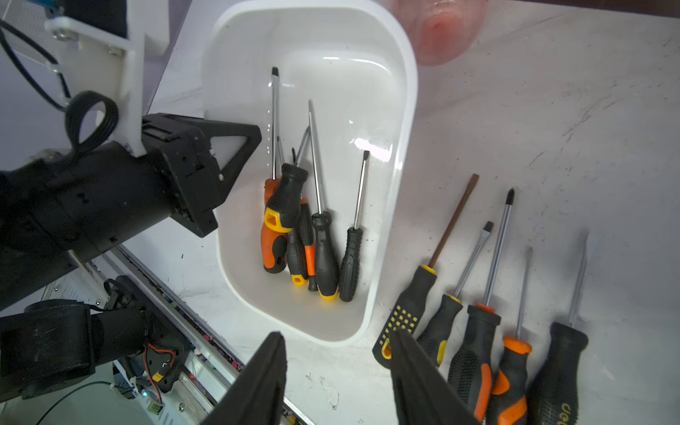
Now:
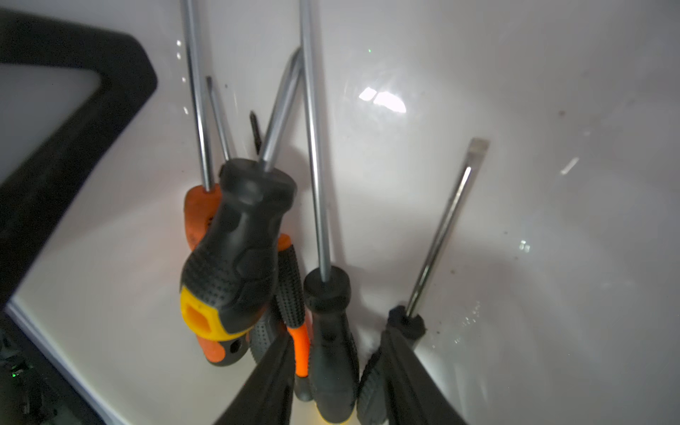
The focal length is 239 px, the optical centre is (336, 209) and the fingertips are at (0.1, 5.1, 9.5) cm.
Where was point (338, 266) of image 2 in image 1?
[325, 210]
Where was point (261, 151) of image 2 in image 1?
[296, 161]
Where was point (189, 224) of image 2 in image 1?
[266, 192]
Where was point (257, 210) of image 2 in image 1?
[295, 178]
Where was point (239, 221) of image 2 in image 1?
[288, 182]
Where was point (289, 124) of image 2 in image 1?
[305, 151]
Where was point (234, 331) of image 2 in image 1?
[285, 226]
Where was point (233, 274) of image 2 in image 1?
[285, 201]
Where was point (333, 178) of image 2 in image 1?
[322, 171]
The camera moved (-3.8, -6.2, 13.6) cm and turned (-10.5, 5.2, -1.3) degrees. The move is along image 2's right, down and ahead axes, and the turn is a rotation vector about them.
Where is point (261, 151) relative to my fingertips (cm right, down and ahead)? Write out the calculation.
Match in image 1: (296, 161)
Lens distortion: small, but non-square pixels can throw off triangulation
Depth by eye: about 8.7 cm
Right of the camera: about -2.7 cm
Down from the camera: about -1.9 cm
Offset = (right, down, depth) - fingertips = (-2.7, -1.9, 8.7) - (0.1, 5.1, 9.5) = (-2.8, -7.0, -0.8) cm
Would the fingertips close on that exact spot? no
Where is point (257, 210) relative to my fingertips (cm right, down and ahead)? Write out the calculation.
Match in image 1: (295, 178)
Lens distortion: small, but non-square pixels can throw off triangulation
Depth by eye: about 8.1 cm
Right of the camera = (x - centre x) * depth / focal length = (257 - 336) * 8.1 / 239 = -2.7 cm
Down from the camera = (y - centre y) * depth / focal length = (210 - 209) * 8.1 / 239 = 0.0 cm
Offset = (right, down, depth) - fingertips = (-2.7, 0.0, 8.1) - (0.1, 5.1, 9.5) = (-2.8, -5.1, -1.4) cm
Would the fingertips close on that exact spot? no
